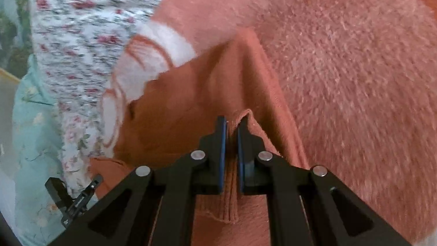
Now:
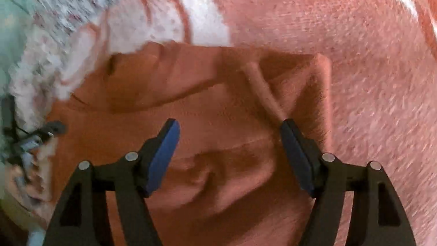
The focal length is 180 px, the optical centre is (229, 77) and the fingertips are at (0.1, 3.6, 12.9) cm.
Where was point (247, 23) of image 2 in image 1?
[201, 33]
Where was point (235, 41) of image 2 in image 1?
[199, 51]
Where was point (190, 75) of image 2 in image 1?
[177, 92]
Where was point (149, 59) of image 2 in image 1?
[151, 94]
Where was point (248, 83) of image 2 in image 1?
[212, 78]
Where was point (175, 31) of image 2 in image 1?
[162, 65]
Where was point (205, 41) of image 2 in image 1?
[183, 62]
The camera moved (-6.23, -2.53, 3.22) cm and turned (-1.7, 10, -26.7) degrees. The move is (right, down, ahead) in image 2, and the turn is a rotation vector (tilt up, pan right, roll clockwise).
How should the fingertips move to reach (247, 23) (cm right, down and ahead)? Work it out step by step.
Same point in image 1: (201, 33)
Lens distortion: small
With the camera's turn undone = (201, 33) rotated by (1.7, -10, 26.7) degrees = (194, 10)
Shift in x = 194 - 247 = -53 px
Pixels from centre = 194 - 229 = -35 px
Depth = (focal length · move right - pixels from centre · move ahead) / shift = (180 · (-6.23) - (-35) · 3.22) / (-53) = (-1121.4 - (-112.7)) / (-53) = -1008.7 / (-53) = 19.0 cm
Right of the camera ≈ 2.0 cm
Down from the camera ≈ -5.9 cm
Offset = (right, down, depth) - fingertips = (2.0, -5.9, 19.0) - (0.1, 3.6, 12.9) = (1.9, -9.5, 6.1) cm
Between the fingers? no
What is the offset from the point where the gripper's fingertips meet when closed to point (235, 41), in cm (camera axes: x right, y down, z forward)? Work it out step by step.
Same point in image 1: (199, 51)
Lens distortion: small
With the camera's turn undone = (199, 51) rotated by (1.7, -10, 26.7) degrees = (183, 26)
Shift in x = 183 - 235 = -52 px
Pixels from centre = 183 - 229 = -46 px
Depth = (focal length · move right - pixels from centre · move ahead) / shift = (180 · (-6.23) - (-46) · 3.22) / (-52) = (-1121.4 - (-148.12)) / (-52) = -973.28 / (-52) = 18.7 cm
Right of the camera = (x - centre x) · depth / focal length = (235 - 229) · 18.7 / 180 = 0.6 cm
Down from the camera = (y - centre y) · depth / focal length = (41 - 77) · 18.7 / 180 = -3.7 cm
Offset = (right, down, depth) - fingertips = (0.6, -3.7, 18.7) - (0.1, 3.6, 12.9) = (0.5, -7.3, 5.8) cm
Between the fingers? no
